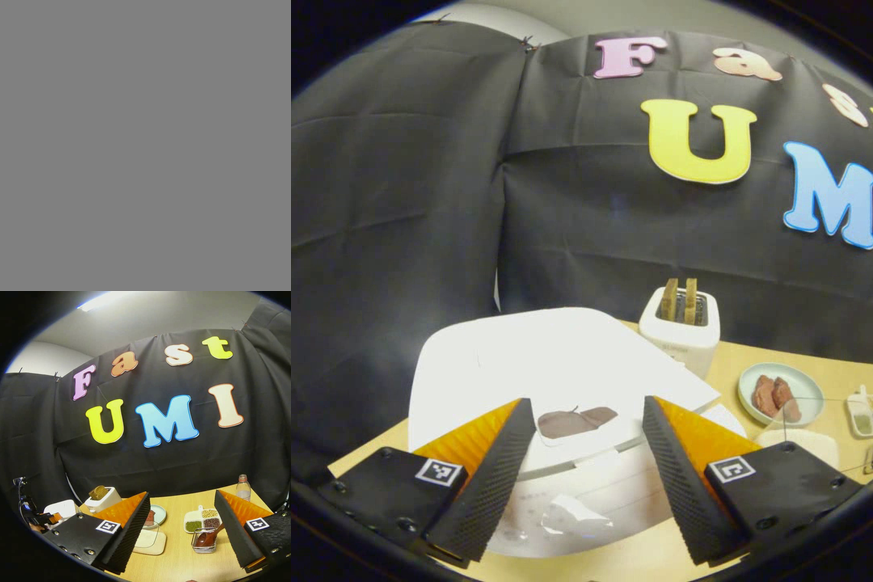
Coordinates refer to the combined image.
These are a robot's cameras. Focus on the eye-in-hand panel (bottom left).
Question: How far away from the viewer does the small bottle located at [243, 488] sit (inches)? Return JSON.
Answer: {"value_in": 13.2}

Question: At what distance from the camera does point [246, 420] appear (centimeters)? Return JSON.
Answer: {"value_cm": 60.3}

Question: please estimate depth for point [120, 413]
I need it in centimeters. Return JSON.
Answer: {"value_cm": 84.1}

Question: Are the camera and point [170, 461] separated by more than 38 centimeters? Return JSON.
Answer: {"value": true}

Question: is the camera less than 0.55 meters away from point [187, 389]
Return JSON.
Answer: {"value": false}

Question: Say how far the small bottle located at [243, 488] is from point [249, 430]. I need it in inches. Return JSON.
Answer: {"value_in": 18.3}

